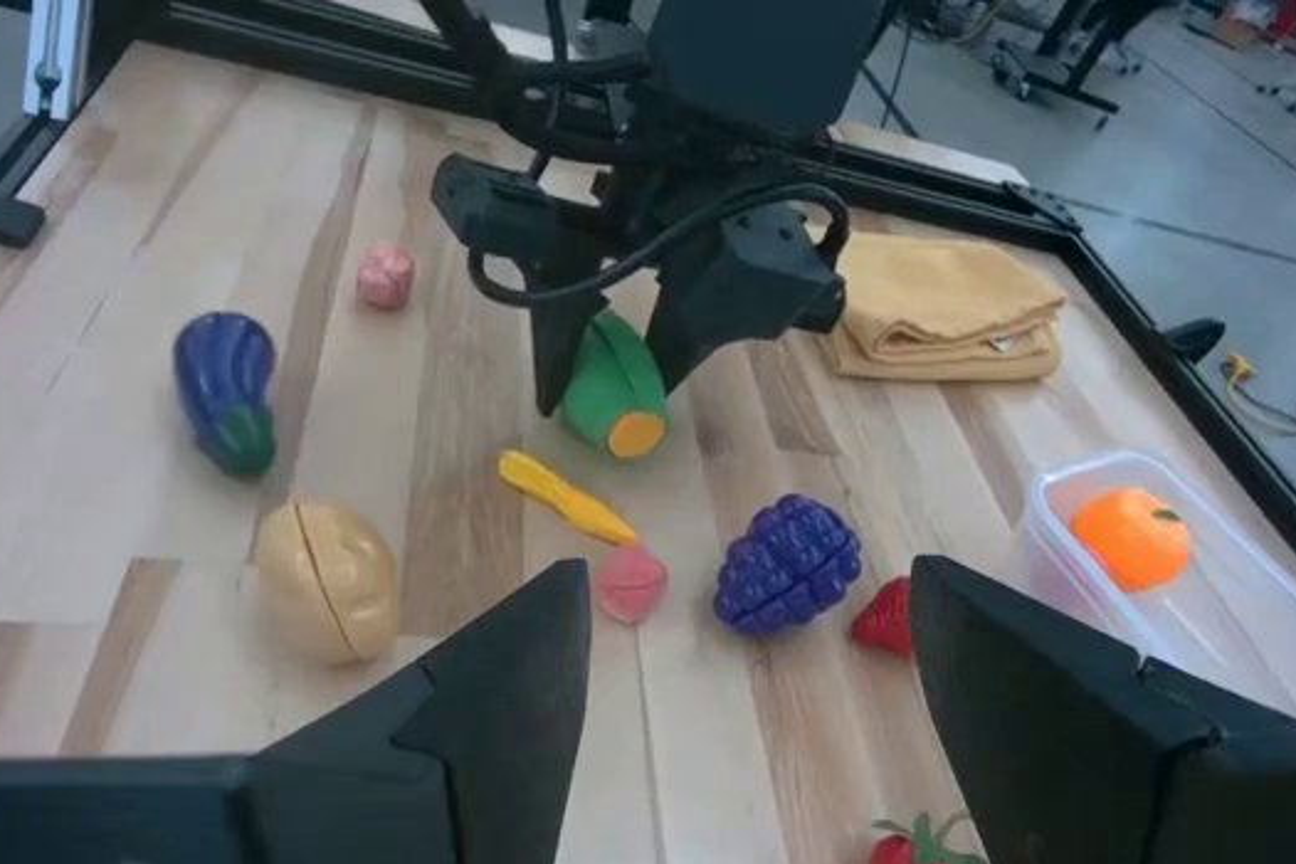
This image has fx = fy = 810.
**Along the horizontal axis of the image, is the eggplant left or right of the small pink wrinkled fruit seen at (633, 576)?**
left

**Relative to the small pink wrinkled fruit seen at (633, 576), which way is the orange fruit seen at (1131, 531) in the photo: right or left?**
right

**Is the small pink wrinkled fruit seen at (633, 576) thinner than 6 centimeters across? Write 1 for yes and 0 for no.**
1

